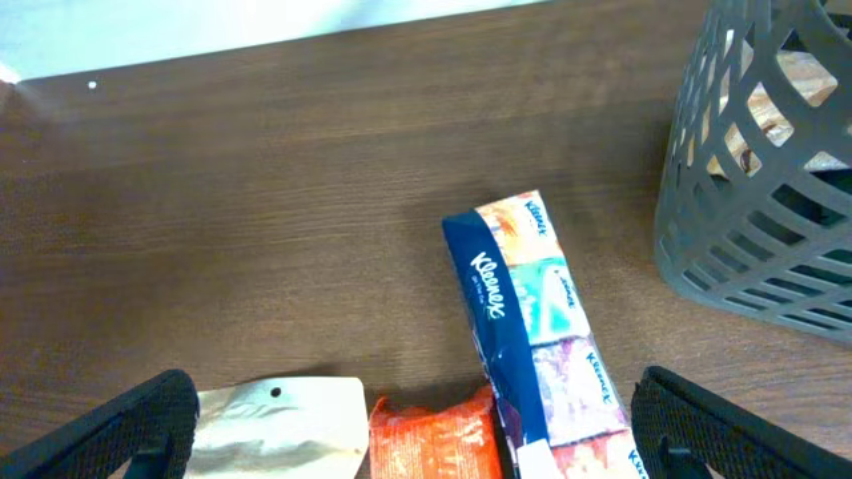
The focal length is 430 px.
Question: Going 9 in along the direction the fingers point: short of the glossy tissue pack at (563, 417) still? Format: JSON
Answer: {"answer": false}

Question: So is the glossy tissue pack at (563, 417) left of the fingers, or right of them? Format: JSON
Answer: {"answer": "right"}

